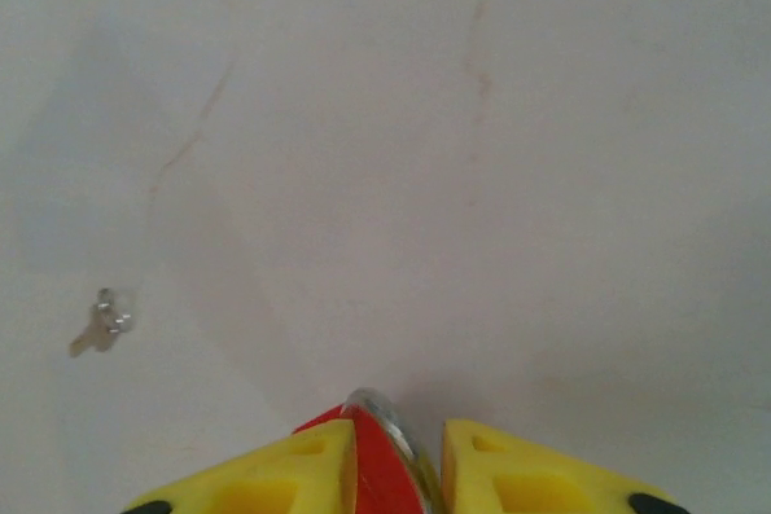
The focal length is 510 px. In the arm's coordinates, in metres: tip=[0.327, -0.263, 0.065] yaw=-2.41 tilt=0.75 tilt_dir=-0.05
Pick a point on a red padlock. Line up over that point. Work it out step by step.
Red padlock: at (379, 497)
Spot straight below the gripper: (422, 434)
Offset right in the image ≈ -0.012 m
Offset up in the image ≈ -0.015 m
Image right, in the arm's axes = (cos(yaw), sin(yaw)) = (cos(-2.41), sin(-2.41)) = (-0.744, -0.668)
Image up, in the arm's axes = (-sin(yaw), cos(yaw)) = (0.668, -0.744)
Move = offset right × image right + offset up × image up = -0.012 × (-0.744, -0.668) + (-0.015) × (0.668, -0.744) = (-0.001, 0.019) m
Goal = tip + move = (0.327, -0.263) + (-0.001, 0.019) = (0.326, -0.244) m
Length of the move = √((-0.001)² + 0.019²) = 0.019 m
Lined up before the move (within 0.02 m)? 0.019 < 0.02, so yes
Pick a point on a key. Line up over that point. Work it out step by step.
Key: at (104, 323)
Spot straight below the gripper: (422, 434)
Offset right in the image ≈ -0.205 m
Offset up in the image ≈ 0.012 m
Image right, in the arm's axes = (cos(yaw), sin(yaw)) = (cos(-2.41), sin(-2.41)) = (-0.744, -0.668)
Image up, in the arm's axes = (-sin(yaw), cos(yaw)) = (0.668, -0.744)
Move = offset right × image right + offset up × image up = -0.205 × (-0.744, -0.668) + 0.012 × (0.668, -0.744) = (0.161, 0.128) m
Goal = tip + move = (0.327, -0.263) + (0.161, 0.128) = (0.488, -0.135) m
Length of the move = √(0.161² + 0.128²) = 0.206 m
Lined up before the move (within 0.02 m)? 0.206 ≥ 0.02, so no
